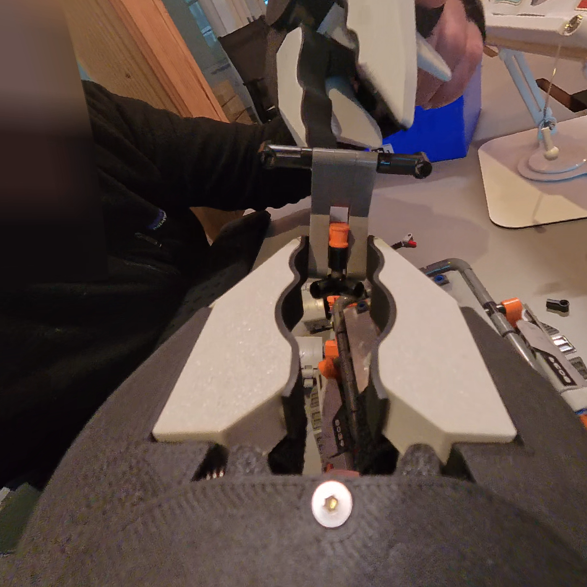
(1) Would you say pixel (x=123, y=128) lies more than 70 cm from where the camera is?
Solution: No.
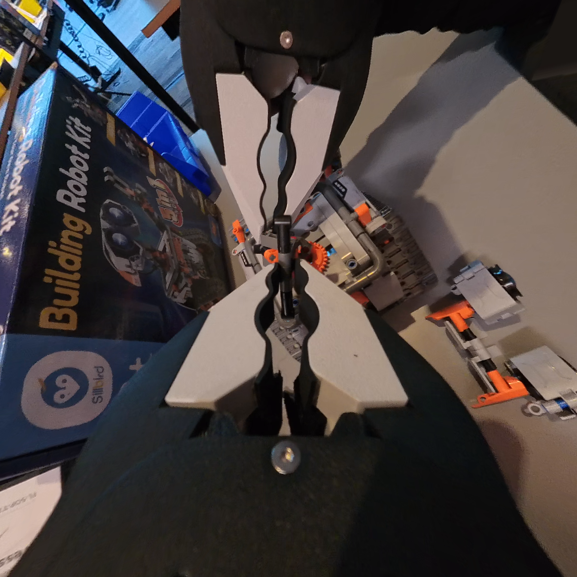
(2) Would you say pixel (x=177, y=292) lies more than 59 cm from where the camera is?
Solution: No.
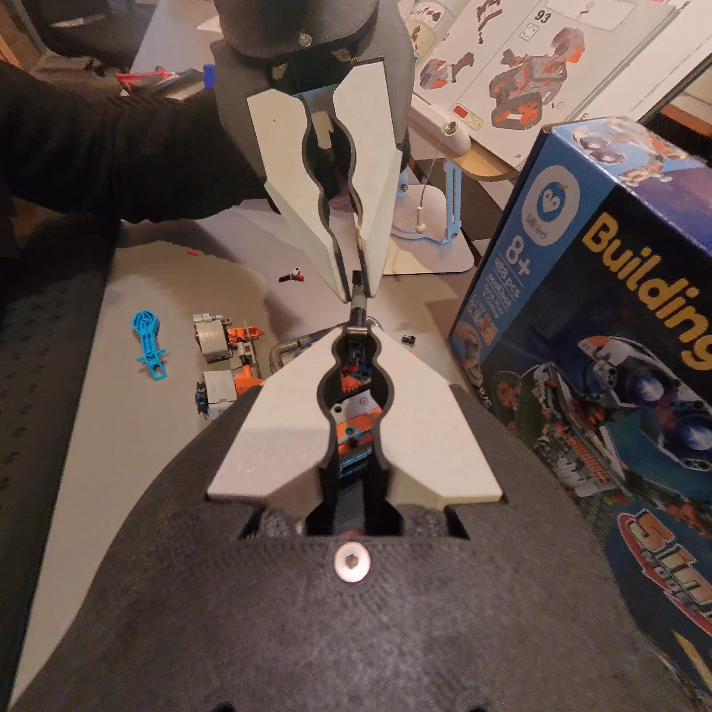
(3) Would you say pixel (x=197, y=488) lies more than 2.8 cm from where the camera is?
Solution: Yes.
